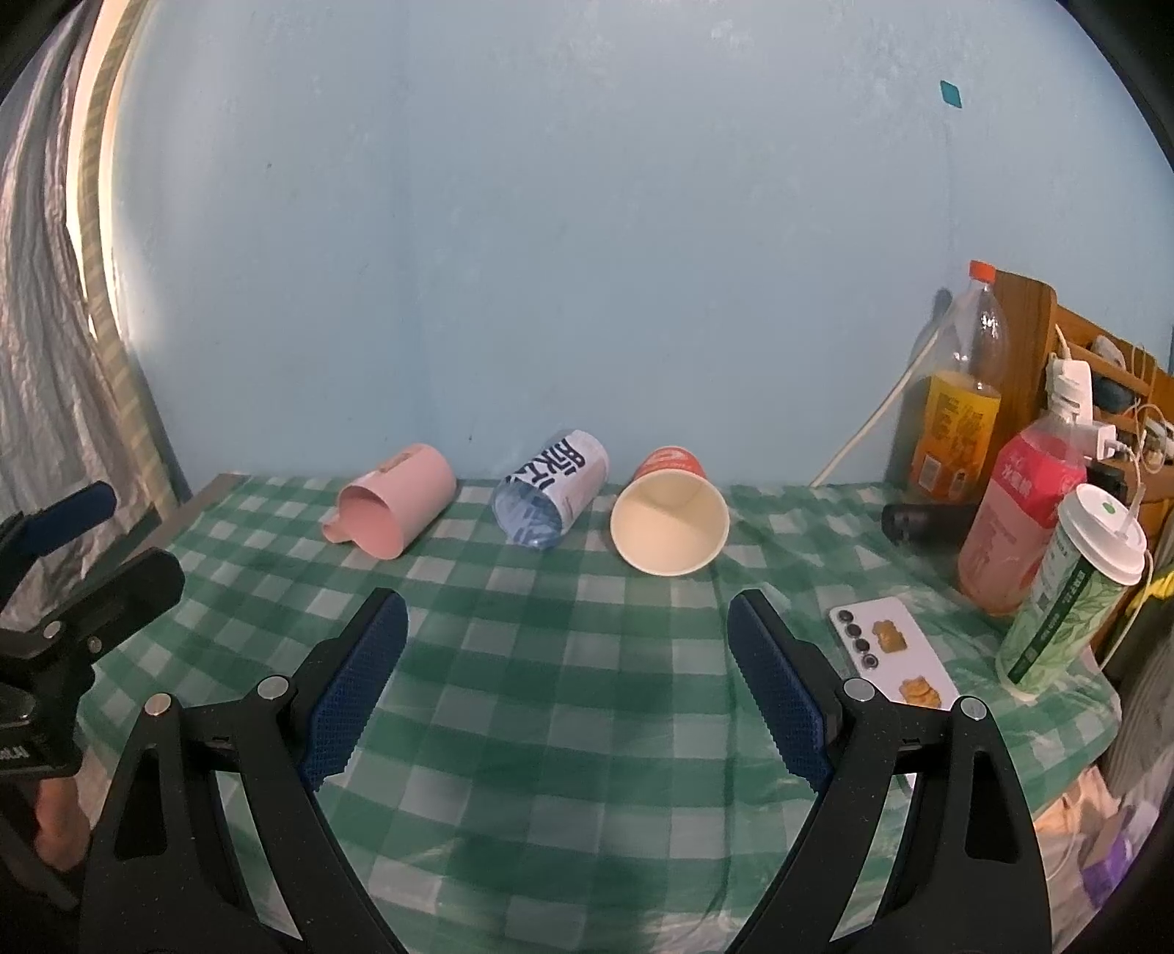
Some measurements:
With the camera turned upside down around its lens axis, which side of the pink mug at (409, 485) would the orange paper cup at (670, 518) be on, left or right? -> left
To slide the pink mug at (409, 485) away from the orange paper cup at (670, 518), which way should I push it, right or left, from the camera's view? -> left
